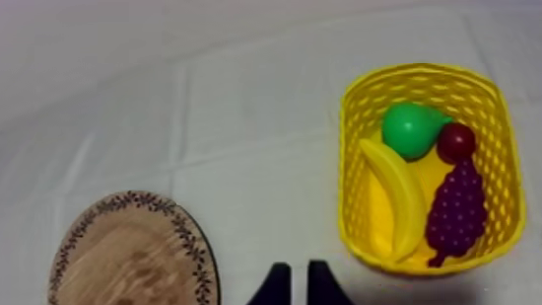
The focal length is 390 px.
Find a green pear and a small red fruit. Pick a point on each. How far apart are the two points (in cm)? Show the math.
Green pear: pixel (411, 128), depth ≈ 42.1 cm
Small red fruit: pixel (455, 143), depth ≈ 42.4 cm
Offset in the image plane ≈ 5.7 cm
Depth offset = 42.4 − 42.1 = 0.3 cm
Straight-line distance = √(offset in the image plane² + depth offset²) = √(5.7² + 0.3²) = 5.7 cm
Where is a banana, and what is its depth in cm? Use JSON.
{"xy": [395, 197], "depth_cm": 43.5}
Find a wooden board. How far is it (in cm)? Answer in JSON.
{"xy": [129, 282], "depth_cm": 46.9}
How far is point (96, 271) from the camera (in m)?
0.485
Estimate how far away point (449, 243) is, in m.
0.385
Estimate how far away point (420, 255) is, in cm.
41.7
